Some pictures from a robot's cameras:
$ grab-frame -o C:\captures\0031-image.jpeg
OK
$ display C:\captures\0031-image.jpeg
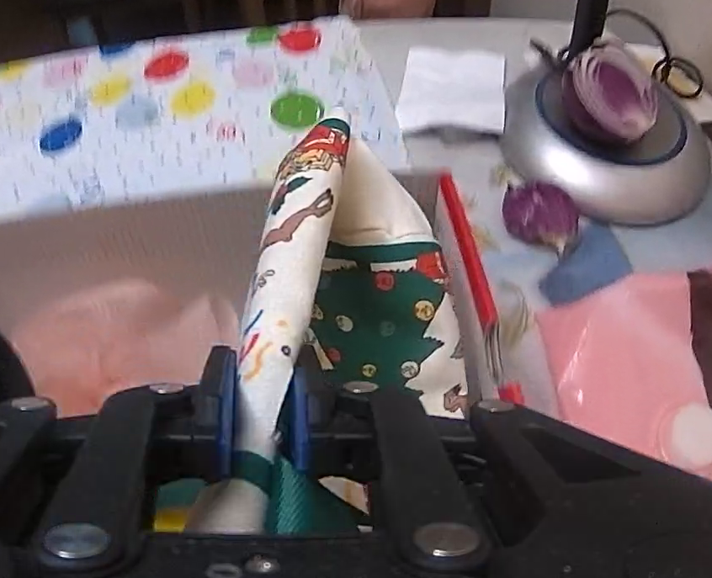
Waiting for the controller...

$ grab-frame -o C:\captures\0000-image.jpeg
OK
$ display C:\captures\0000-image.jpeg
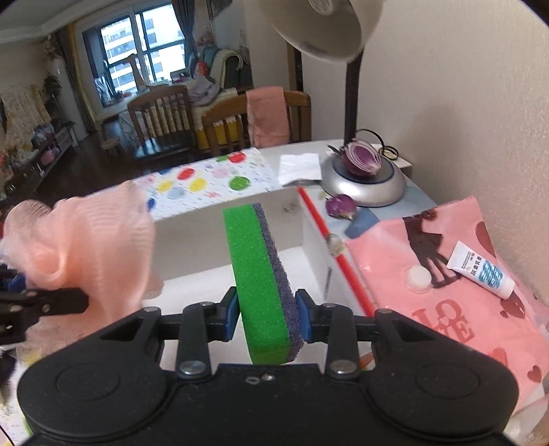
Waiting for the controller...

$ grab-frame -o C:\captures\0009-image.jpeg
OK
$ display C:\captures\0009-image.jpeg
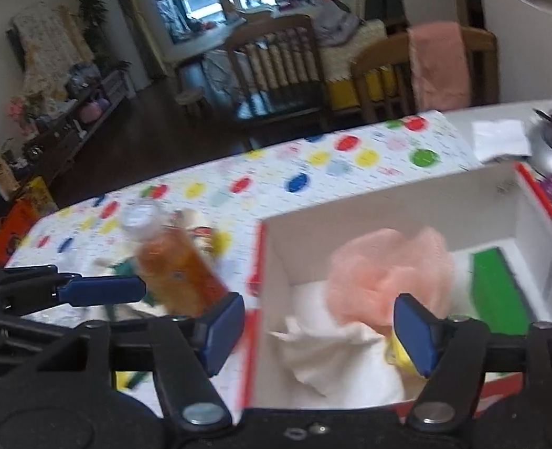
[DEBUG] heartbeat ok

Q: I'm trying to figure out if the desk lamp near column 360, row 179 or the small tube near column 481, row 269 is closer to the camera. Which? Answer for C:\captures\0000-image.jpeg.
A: The small tube
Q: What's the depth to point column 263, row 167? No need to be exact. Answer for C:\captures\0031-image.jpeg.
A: 452mm
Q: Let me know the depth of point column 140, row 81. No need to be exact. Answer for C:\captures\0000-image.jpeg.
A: 3494mm
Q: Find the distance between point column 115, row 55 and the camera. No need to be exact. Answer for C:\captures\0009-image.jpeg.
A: 4262mm
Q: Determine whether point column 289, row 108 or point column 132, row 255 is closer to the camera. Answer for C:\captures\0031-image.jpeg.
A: Point column 132, row 255
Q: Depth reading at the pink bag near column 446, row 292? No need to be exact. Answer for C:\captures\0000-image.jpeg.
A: 284mm
